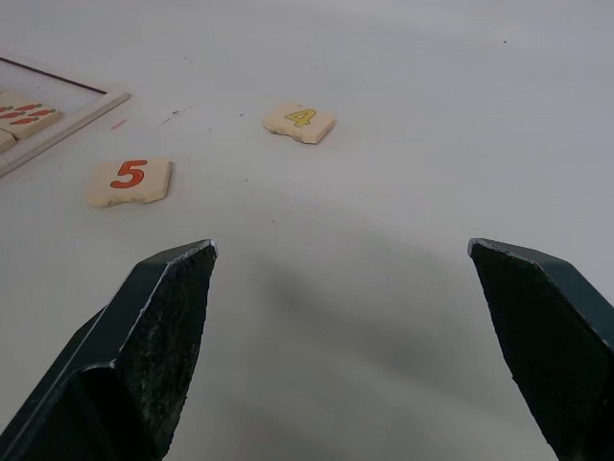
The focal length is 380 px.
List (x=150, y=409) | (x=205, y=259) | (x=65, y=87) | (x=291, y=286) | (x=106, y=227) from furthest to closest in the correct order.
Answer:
(x=65, y=87) → (x=106, y=227) → (x=291, y=286) → (x=205, y=259) → (x=150, y=409)

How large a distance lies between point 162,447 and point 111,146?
17.6 centimetres

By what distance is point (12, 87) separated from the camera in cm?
23.0

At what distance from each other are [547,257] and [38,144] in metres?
0.230

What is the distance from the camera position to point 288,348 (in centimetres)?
11.8

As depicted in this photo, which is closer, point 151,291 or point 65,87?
point 151,291

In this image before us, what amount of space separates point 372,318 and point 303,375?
0.030 m

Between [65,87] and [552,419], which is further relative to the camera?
[65,87]

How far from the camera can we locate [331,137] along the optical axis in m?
0.210

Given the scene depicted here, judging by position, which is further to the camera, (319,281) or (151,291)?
(319,281)

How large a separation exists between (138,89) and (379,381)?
22.7cm

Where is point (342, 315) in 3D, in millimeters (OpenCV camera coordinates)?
(13, 30, 129)

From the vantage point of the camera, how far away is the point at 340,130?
0.215m

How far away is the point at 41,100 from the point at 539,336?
274mm

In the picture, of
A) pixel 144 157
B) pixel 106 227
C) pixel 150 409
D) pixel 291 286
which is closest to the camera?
pixel 150 409

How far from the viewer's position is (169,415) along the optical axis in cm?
6.9

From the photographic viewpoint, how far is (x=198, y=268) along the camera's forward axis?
89 millimetres

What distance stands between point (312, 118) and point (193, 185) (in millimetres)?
81

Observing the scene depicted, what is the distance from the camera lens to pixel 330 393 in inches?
4.27

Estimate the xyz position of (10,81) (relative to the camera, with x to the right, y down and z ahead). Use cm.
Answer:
(-19.0, -9.5, 23.6)

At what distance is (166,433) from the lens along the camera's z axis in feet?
0.222

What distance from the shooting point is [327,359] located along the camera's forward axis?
0.117 meters

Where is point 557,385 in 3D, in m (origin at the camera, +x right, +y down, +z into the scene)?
(0.046, 0.029, 0.067)
